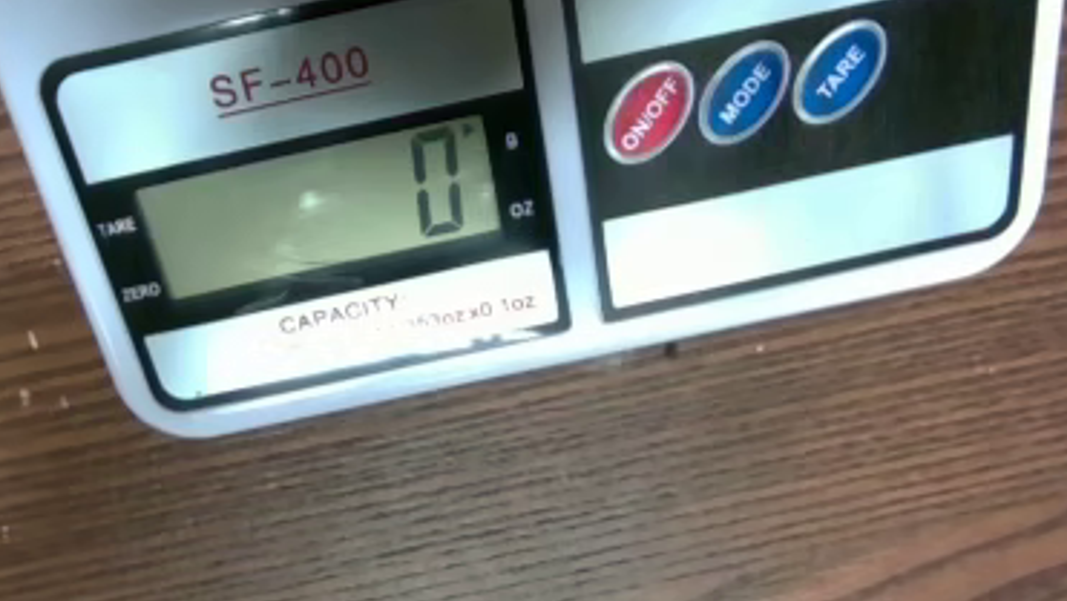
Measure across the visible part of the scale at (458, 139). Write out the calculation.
Actual size ≈ 15.4 cm
Opposite edges: (27, 153), (1045, 153)
Size in the image = 1045 − 27 = 1018 px
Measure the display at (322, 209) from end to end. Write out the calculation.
Actual size ≈ 5.2 cm
Opposite edges: (156, 247), (490, 172)
Size in the image = √((490 − 156)² + (247 − 172)²) = 342 px
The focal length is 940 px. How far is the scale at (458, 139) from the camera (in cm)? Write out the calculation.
Distance = focal length × actual size / size in the image = 940 × 15.4 / 1018 = 14.2 cm
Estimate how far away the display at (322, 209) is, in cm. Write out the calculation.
Distance = focal length × actual size / size in the image = 940 × 5.2 / 342 = 14.3 cm
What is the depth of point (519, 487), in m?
0.178
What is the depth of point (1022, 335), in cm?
17.3
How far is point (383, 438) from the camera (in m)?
0.173
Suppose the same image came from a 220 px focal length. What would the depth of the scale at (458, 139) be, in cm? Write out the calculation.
Distance = focal length × actual size / size in the image = 220 × 15.4 / 1018 = 3.3 cm
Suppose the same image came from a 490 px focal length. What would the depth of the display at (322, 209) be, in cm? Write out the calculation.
Distance = focal length × actual size / size in the image = 490 × 5.2 / 342 = 7.5 cm
